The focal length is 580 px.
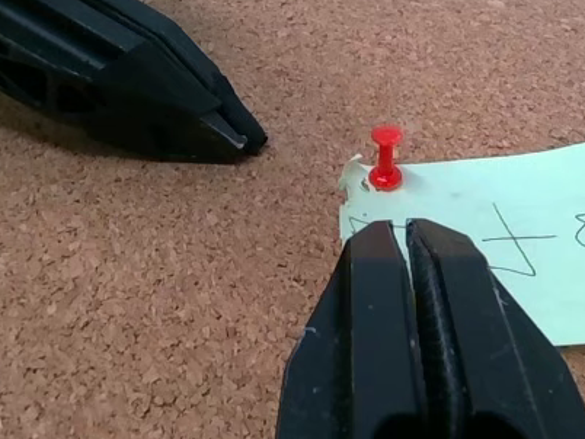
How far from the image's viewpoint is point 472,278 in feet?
0.248

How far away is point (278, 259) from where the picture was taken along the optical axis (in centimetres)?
11.7

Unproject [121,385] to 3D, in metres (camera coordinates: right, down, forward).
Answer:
(-0.028, 0.028, 0.100)

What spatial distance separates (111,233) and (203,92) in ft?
0.117

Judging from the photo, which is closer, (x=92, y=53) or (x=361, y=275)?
(x=361, y=275)

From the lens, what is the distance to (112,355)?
0.341 ft

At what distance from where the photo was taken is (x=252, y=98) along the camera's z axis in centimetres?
15.2

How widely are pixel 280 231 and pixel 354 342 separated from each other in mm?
56

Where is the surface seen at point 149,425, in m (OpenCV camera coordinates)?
(-0.023, 0.033, 0.095)

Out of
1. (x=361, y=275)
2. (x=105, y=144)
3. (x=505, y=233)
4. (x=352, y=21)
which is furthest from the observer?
(x=352, y=21)

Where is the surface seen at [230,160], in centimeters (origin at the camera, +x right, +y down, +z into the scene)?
(-1.4, -1.4, 13.6)

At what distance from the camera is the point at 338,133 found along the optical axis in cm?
14.2

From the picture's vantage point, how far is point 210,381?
0.328 ft

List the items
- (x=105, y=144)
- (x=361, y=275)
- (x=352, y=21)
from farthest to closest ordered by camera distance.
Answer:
(x=352, y=21) → (x=105, y=144) → (x=361, y=275)

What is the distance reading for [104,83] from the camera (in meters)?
0.119

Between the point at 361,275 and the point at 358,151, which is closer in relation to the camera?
the point at 361,275

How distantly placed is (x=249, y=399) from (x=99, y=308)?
0.034 meters

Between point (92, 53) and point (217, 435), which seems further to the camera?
point (92, 53)

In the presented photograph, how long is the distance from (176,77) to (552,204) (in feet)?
0.284

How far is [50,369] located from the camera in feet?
0.337

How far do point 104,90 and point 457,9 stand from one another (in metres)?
0.120

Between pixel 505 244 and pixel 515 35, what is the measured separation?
8.9 cm

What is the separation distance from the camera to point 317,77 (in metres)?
0.158
